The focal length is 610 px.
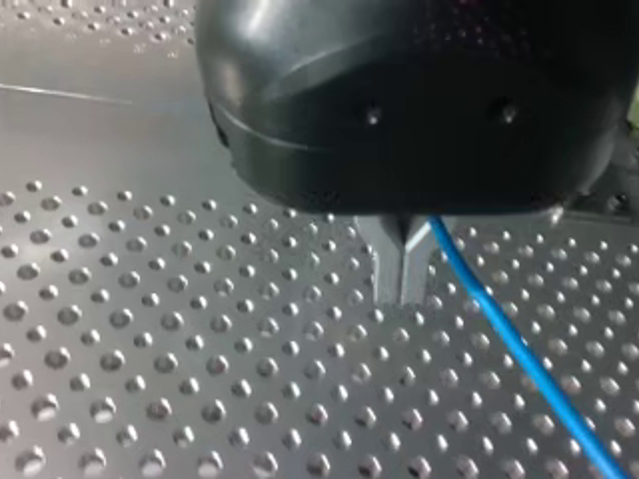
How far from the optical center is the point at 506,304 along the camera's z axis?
0.298m

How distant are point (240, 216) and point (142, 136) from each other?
2.91 inches

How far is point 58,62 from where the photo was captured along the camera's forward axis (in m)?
0.358

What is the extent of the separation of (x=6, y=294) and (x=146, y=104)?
0.456 feet

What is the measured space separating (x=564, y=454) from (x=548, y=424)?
0.014m

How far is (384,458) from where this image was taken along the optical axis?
0.768 ft

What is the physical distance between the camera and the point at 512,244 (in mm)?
327

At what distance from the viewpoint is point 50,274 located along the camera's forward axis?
26.5cm

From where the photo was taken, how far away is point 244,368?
250 millimetres

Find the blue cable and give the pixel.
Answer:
(512, 350)

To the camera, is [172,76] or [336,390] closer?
[336,390]

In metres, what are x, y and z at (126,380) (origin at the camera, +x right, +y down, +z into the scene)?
(-0.074, 0.055, 0.239)

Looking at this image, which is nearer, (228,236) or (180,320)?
(180,320)

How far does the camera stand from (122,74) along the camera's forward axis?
0.362 metres

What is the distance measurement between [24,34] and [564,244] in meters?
0.334

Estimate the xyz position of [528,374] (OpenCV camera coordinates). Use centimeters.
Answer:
(9.5, 6.1, 27.0)

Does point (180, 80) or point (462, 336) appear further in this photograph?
point (180, 80)

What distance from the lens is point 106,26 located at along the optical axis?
39.0 centimetres
